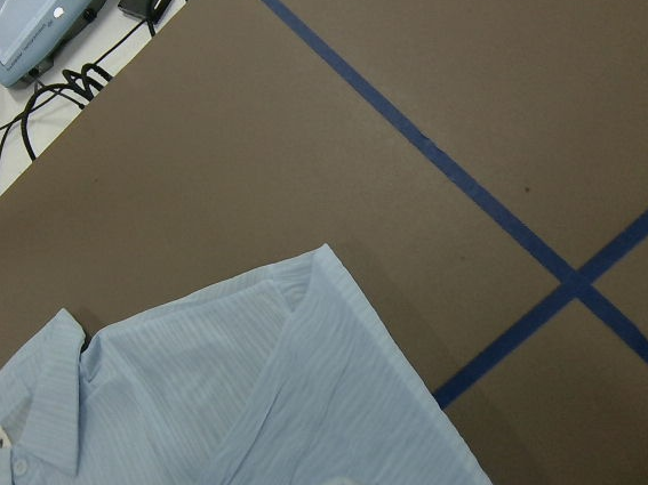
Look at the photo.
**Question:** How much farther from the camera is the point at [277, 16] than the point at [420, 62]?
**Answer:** About 65 millimeters.

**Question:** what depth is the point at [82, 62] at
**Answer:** About 689 millimeters.

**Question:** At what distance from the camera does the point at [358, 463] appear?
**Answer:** About 298 millimeters.

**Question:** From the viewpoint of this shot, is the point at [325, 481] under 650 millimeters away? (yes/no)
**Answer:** Yes.

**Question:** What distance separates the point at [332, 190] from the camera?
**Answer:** About 367 millimeters.

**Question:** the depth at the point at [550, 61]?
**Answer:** About 335 millimeters.

